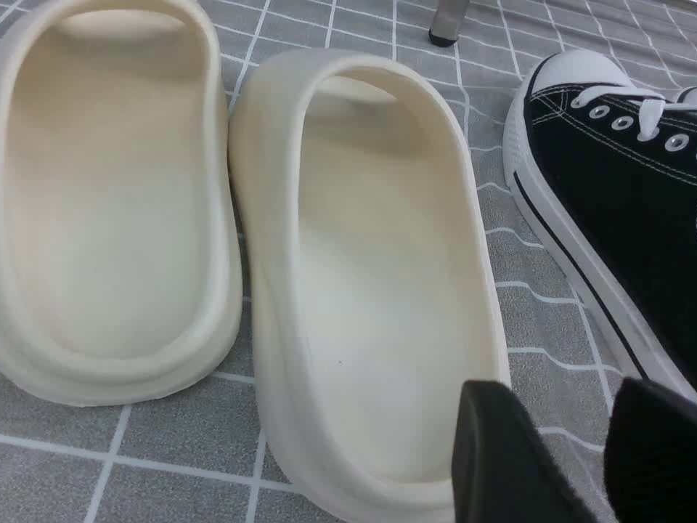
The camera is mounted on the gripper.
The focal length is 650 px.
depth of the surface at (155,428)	22.1 cm
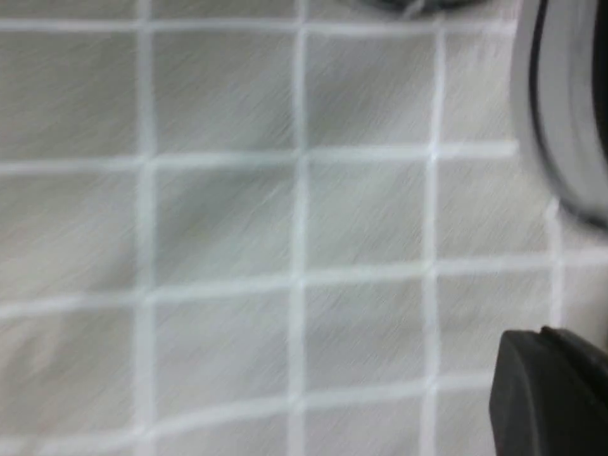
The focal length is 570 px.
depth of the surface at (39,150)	17.2 cm
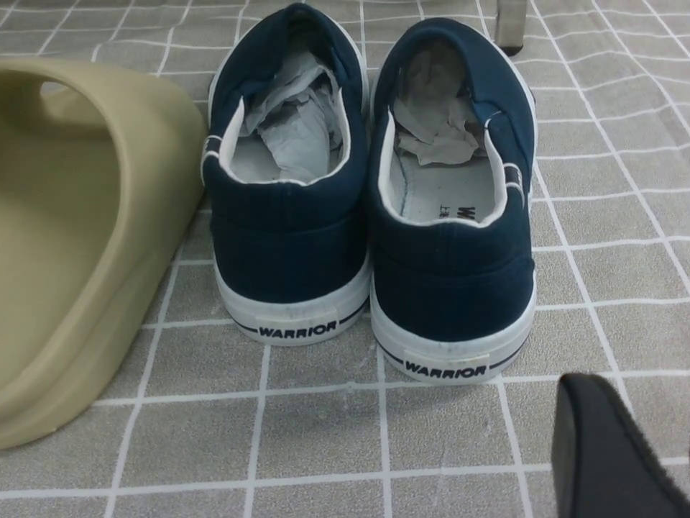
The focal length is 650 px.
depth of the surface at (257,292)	27.8 cm
